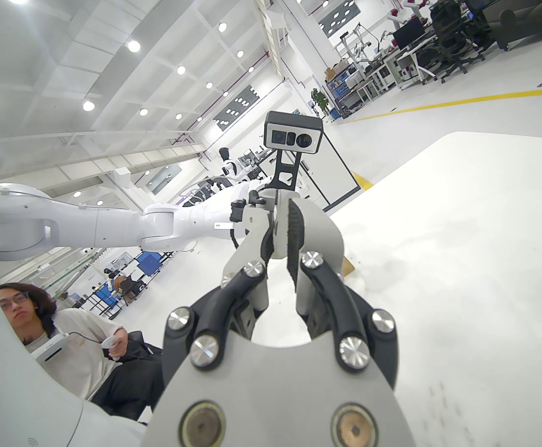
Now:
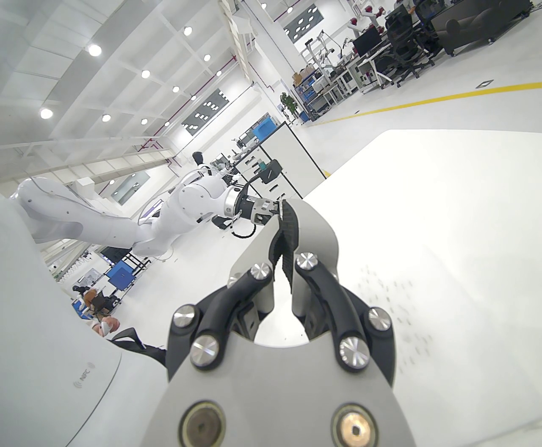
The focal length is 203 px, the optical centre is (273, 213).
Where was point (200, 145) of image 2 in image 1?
[230, 141]
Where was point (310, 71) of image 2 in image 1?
[344, 66]
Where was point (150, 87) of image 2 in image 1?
[185, 83]
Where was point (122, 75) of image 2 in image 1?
[157, 71]
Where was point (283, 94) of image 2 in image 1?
[315, 90]
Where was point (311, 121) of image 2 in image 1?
[342, 118]
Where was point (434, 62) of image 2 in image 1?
[484, 56]
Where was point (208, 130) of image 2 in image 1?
[238, 126]
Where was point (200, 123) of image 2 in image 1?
[230, 119]
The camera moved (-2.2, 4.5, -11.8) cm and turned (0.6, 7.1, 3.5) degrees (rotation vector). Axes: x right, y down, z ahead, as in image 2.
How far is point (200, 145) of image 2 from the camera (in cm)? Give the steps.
Same point in image 1: (230, 141)
Lens distortion: small
Without the rotation = (230, 141) rotated by (-0.6, -7.1, -3.5) degrees = (199, 144)
Parallax in x = 199 - 200 = -1 px, too small to triangulate
Estimated depth: about 625.1 cm
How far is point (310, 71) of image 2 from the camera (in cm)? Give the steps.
Same point in image 1: (344, 66)
Lens distortion: too large to triangulate
Estimated depth: about 558.4 cm
